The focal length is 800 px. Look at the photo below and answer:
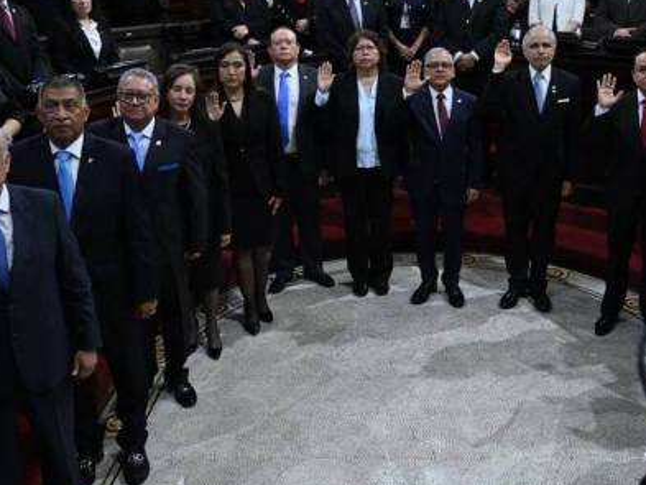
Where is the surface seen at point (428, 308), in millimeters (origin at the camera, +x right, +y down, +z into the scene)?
(585, 363, 4433)

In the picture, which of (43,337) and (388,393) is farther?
(388,393)

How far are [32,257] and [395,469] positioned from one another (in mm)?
1588

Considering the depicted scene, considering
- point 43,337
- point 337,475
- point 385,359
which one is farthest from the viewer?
point 385,359

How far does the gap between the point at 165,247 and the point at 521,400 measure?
1692 mm

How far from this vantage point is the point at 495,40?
16.6 ft

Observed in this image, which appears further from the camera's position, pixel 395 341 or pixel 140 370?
pixel 395 341

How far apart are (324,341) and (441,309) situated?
2.31ft

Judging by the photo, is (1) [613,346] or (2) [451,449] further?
(1) [613,346]

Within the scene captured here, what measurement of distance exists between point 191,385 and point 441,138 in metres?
1.78

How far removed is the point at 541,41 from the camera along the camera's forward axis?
4.02 m

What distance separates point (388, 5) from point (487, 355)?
8.61ft

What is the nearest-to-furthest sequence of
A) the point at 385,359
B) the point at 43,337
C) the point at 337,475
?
the point at 43,337 < the point at 337,475 < the point at 385,359

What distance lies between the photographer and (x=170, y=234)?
3444mm

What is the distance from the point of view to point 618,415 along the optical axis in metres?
3.41

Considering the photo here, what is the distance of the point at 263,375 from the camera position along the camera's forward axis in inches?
153

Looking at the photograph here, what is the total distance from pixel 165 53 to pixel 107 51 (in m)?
0.74

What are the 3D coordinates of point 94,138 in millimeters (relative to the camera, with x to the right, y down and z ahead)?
(-814, -373, 2911)

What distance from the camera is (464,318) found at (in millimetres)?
4302

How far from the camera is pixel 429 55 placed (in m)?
4.15

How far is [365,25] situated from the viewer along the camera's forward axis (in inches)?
209

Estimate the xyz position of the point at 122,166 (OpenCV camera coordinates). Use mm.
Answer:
(-714, -272, 2908)

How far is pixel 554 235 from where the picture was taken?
15.3 ft
